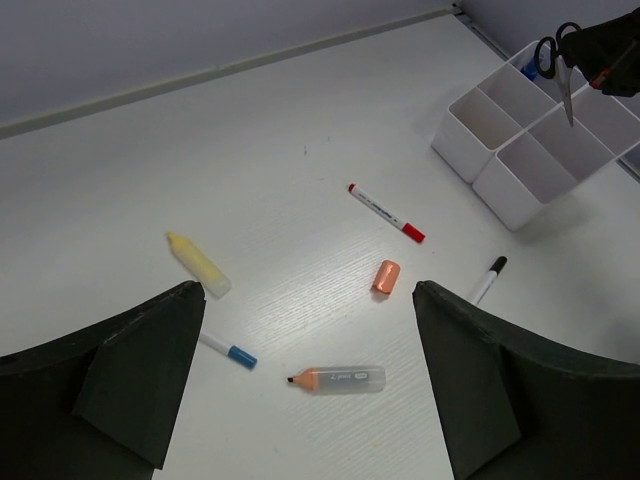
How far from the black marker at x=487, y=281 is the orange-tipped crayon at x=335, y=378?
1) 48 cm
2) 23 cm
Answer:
2
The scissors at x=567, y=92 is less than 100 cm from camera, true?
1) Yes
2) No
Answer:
1
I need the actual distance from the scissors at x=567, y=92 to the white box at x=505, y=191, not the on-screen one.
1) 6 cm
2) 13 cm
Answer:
2
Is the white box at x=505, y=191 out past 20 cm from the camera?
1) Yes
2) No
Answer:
1
